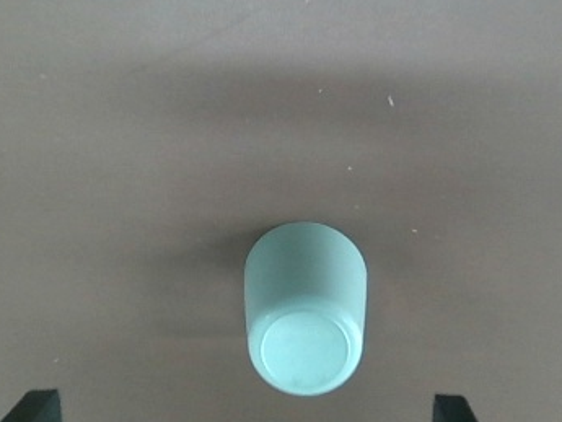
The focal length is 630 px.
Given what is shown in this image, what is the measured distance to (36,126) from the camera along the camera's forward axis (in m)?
0.362

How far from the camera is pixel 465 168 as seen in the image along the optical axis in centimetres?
36.2

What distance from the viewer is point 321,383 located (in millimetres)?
318

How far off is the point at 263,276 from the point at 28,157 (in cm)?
15.5

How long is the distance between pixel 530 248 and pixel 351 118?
0.135 meters

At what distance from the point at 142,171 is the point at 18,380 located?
0.548 feet

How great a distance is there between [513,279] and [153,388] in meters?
0.238

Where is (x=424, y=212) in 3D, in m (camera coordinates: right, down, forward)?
(0.085, 0.001, 0.372)

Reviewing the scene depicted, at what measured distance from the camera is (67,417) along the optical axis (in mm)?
425

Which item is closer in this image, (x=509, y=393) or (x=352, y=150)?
(x=352, y=150)

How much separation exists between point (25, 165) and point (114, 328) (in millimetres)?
115

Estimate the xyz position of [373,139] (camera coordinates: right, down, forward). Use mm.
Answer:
(53, -41, 358)

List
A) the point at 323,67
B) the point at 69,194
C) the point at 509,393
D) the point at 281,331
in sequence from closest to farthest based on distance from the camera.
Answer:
the point at 281,331 < the point at 323,67 < the point at 69,194 < the point at 509,393

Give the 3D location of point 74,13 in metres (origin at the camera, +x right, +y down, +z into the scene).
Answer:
(-0.113, -0.108, 0.340)

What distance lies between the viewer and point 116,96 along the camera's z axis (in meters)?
0.355

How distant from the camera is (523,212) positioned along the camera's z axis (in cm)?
36.9

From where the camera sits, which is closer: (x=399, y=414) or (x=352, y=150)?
(x=352, y=150)

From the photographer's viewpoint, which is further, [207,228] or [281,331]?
[207,228]

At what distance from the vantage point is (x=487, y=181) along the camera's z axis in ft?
1.194

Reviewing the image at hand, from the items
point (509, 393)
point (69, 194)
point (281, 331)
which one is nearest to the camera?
point (281, 331)

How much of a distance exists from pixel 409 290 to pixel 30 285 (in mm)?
234

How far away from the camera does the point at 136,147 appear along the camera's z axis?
36.4cm

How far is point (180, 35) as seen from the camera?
343 mm
